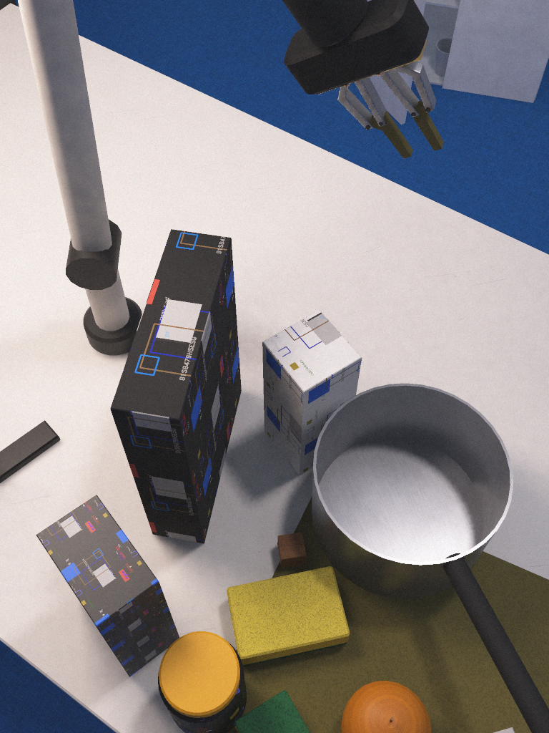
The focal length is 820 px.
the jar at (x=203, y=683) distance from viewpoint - 71.5 centimeters
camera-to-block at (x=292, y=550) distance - 87.0 centimeters
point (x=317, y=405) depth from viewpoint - 83.1 centimeters
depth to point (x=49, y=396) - 100.6 centimeters
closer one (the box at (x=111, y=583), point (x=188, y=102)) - The box at (x=111, y=583)
